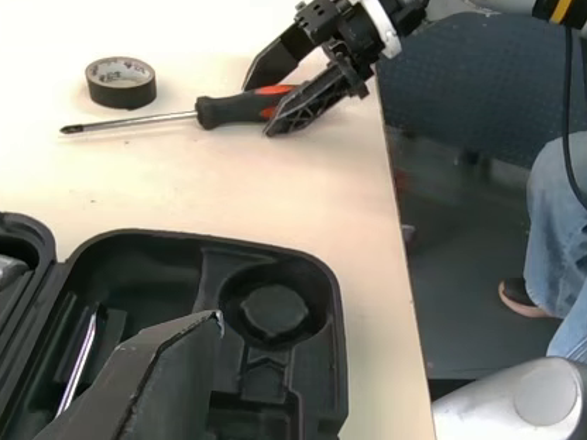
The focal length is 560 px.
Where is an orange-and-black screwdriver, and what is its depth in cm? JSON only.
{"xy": [251, 106], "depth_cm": 42.0}
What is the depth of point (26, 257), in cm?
28.2
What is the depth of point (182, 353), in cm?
8.3
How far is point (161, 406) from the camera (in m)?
0.07
